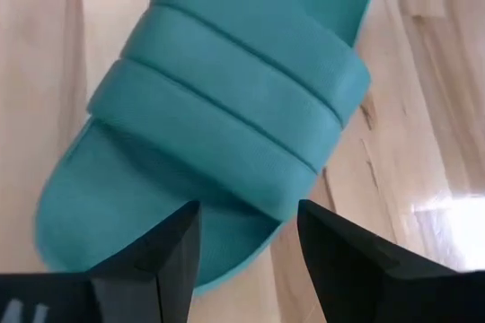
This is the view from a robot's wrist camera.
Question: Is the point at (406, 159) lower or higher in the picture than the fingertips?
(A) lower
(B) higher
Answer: (B) higher

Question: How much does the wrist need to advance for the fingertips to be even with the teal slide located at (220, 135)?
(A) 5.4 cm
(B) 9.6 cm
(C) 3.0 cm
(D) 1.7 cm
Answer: (D) 1.7 cm

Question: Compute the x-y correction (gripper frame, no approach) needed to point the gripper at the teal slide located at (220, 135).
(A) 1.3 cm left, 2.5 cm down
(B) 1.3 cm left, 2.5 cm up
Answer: (B) 1.3 cm left, 2.5 cm up

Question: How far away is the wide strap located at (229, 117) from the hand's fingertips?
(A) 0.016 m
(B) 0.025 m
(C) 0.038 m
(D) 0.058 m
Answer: (C) 0.038 m

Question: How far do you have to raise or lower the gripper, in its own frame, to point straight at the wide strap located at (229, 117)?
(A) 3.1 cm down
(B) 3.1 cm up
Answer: (B) 3.1 cm up

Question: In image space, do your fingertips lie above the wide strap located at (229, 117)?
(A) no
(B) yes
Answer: (A) no

